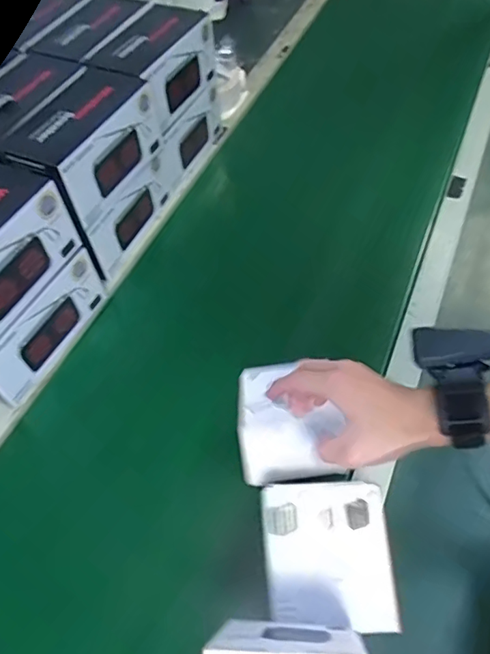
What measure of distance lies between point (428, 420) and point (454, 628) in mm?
275

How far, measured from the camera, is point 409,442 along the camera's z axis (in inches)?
15.03

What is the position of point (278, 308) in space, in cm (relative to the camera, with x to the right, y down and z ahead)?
(8.2, -4.6, 126.6)

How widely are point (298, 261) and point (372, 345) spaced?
0.261 metres

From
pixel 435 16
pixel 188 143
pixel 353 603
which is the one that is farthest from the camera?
pixel 435 16

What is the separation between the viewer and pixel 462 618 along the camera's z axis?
522mm

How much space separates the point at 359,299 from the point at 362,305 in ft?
0.051

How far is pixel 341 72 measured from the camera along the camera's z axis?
152.1 cm

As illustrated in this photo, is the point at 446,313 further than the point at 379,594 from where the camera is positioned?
Yes

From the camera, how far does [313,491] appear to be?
453 mm

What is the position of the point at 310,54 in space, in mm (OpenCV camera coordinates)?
(194, -798, 1515)

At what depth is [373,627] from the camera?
16.31 inches

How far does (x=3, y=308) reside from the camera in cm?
57.7

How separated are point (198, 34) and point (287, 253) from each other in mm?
536

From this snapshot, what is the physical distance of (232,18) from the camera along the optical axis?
3.929 feet

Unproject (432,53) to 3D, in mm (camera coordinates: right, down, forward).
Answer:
(483, -704, 1325)

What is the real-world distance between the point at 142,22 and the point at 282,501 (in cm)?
68.7

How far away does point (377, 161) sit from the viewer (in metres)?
1.710

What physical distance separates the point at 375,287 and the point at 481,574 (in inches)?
27.54

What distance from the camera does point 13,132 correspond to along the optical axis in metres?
0.635

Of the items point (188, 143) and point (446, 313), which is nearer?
point (446, 313)

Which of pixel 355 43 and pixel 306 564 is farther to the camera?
pixel 355 43

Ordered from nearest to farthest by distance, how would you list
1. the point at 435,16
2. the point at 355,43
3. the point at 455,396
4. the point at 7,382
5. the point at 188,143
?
the point at 455,396 < the point at 7,382 < the point at 188,143 < the point at 435,16 < the point at 355,43
